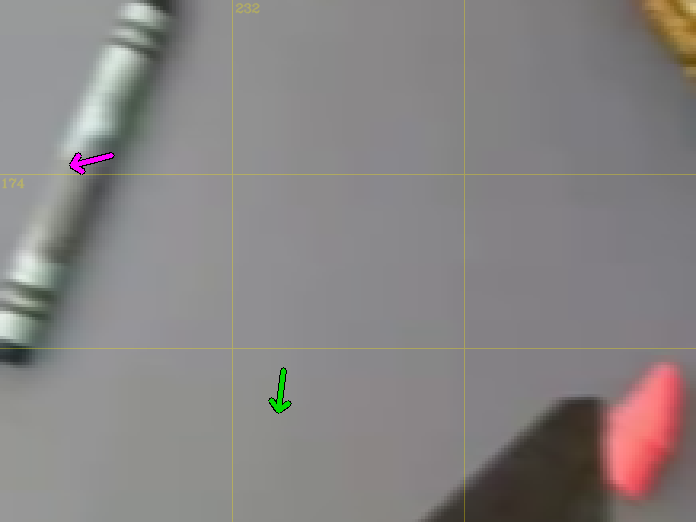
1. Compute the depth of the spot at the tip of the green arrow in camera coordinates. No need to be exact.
10 inches
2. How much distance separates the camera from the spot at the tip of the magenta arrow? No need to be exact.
11 inches
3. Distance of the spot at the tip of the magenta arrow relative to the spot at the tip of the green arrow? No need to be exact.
3 inches
